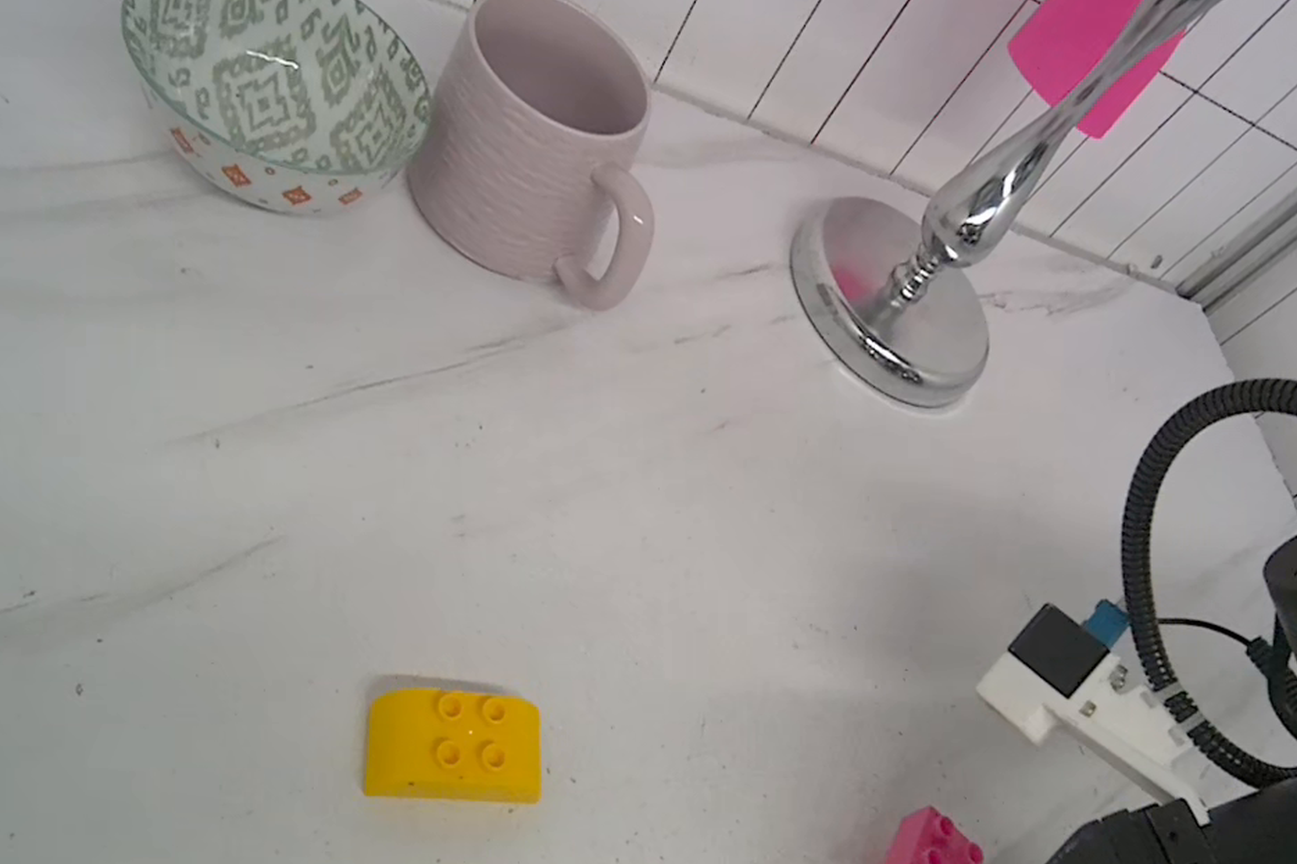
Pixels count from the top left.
If I flick the patterned bowl near (281, 74) sideways toward whichever left-or-right border of the image is closest, does it go left or right?
left

Of two statements, 'the patterned bowl near (281, 74) is left of the centre' and 'the patterned bowl near (281, 74) is right of the centre', which is true, the first or the second?
the first

